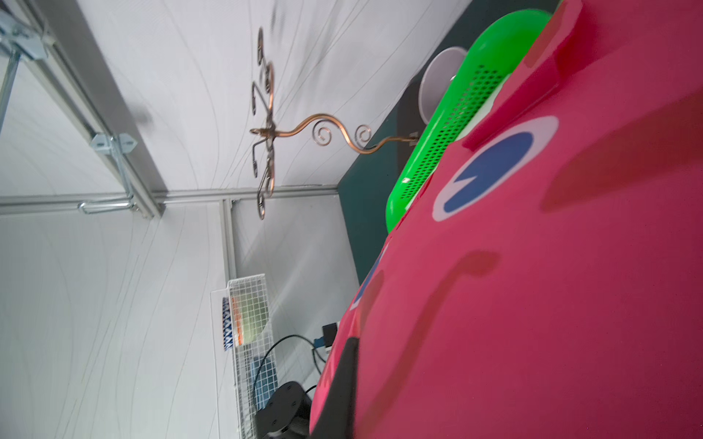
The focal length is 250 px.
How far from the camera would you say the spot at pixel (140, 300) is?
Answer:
Looks like 62.3 centimetres.
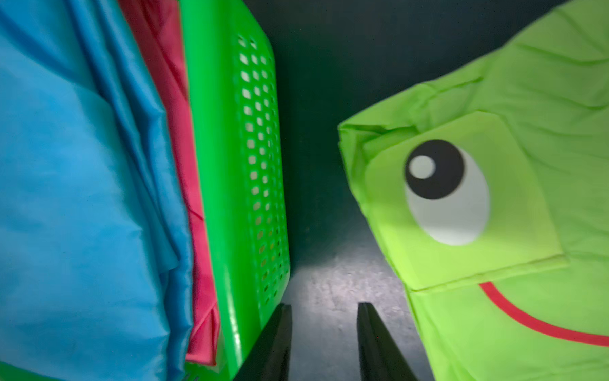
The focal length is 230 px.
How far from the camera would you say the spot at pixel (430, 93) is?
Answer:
Looks like 11.7 centimetres.
